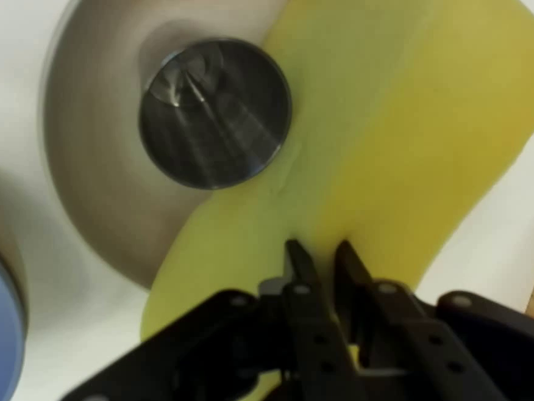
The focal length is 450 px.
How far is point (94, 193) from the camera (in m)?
0.248
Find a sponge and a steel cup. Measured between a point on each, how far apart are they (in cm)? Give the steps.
Sponge: pixel (433, 134), depth ≈ 14.5 cm
Steel cup: pixel (213, 115), depth ≈ 17.5 cm
Offset across the image ≈ 7.4 cm
Depth offset = 17.5 - 14.5 = 3.0 cm
Distance = sqrt(offset across the image^2 + depth offset^2) = sqrt(7.4^2 + 3.0^2) = 8.0 cm
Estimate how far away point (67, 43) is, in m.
0.196
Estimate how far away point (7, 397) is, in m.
0.229
